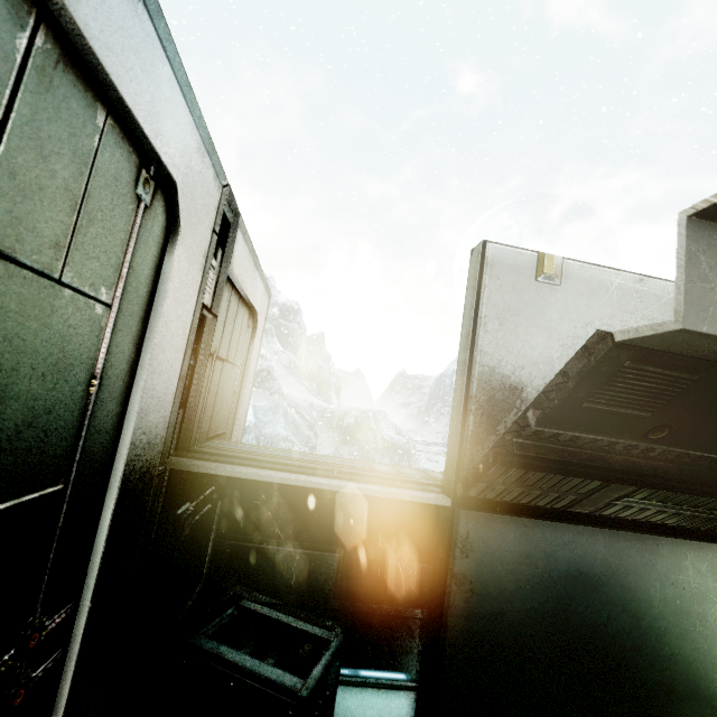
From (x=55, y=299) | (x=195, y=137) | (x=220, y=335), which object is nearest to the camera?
(x=55, y=299)

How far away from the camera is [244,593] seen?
313 cm

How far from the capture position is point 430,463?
136 feet

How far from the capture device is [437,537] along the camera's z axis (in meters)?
1.79

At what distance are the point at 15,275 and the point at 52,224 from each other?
0.46 ft

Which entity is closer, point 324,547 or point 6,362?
point 6,362

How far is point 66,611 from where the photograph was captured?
1060mm

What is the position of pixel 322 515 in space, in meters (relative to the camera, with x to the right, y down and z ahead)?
(-0.30, 1.31, 2.98)

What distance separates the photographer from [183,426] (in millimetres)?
1823

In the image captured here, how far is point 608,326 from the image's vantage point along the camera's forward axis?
6.24 feet

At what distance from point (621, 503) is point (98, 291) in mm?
2100

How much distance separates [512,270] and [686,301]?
3.86 feet

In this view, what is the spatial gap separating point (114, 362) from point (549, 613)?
6.91 feet

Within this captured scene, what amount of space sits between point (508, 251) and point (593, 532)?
1.47 metres

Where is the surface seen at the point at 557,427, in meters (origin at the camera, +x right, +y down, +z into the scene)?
(0.65, 0.22, 1.17)

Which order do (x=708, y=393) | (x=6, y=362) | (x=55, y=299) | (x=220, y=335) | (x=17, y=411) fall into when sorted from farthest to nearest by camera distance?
(x=220, y=335) → (x=708, y=393) → (x=55, y=299) → (x=17, y=411) → (x=6, y=362)

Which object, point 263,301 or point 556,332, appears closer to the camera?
point 556,332

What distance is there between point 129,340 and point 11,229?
0.51 m

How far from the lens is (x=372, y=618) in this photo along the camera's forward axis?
3.05 meters

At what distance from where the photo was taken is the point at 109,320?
102cm

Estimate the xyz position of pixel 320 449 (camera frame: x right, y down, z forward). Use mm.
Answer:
(-2836, 6900, 27094)

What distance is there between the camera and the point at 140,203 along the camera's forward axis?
107 centimetres

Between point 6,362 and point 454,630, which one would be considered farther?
point 454,630
